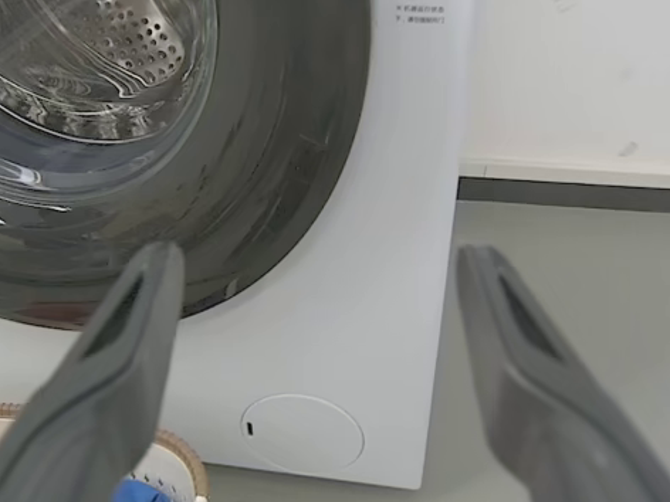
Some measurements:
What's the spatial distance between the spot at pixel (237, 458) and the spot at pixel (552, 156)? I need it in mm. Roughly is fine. 707
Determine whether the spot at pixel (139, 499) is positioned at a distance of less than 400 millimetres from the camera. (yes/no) no
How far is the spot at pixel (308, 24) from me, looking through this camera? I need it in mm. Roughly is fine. 388
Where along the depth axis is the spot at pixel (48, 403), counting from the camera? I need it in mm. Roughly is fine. 80
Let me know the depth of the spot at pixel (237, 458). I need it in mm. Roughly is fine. 690
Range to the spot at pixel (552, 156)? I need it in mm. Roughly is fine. 1117
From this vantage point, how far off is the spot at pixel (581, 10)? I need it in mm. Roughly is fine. 988
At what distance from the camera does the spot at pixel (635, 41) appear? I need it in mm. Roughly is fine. 1003
